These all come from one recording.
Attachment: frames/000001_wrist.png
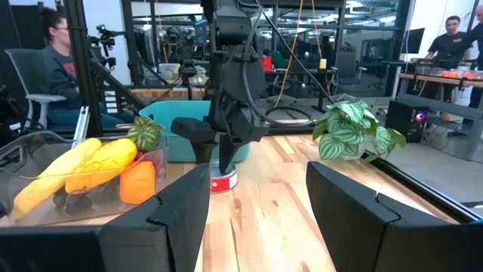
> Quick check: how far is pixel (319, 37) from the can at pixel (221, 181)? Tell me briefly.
roughly 449 centimeters
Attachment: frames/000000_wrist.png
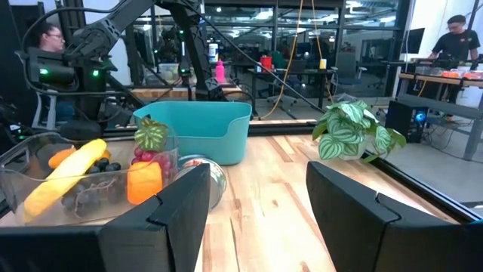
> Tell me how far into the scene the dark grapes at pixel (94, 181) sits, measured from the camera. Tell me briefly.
Roughly 37 centimeters.
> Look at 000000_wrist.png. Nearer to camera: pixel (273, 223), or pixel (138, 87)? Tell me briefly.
Pixel (273, 223) is closer.
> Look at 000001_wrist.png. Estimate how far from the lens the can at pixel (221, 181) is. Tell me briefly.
Maybe 46 centimeters.
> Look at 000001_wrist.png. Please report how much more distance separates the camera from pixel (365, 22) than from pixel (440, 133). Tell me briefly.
About 117 centimeters further away.
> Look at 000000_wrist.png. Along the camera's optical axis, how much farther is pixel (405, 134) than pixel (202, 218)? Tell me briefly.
It's 308 centimeters deeper.
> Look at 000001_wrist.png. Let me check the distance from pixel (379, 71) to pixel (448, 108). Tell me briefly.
Best guess: 193 centimeters.
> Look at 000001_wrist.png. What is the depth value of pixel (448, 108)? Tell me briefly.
Roughly 287 centimeters.
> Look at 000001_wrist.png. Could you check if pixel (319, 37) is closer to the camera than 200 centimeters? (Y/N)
N
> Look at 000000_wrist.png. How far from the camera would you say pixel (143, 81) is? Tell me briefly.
About 191 centimeters from the camera.
